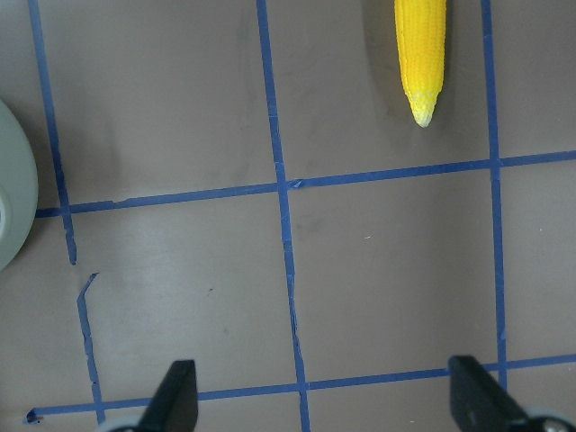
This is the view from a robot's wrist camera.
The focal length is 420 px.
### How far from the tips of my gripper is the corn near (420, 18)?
about 0.362 meters

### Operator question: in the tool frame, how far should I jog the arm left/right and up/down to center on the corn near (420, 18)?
right 0.111 meters, up 0.222 meters

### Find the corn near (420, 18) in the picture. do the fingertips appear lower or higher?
lower

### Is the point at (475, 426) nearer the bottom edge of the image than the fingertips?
yes

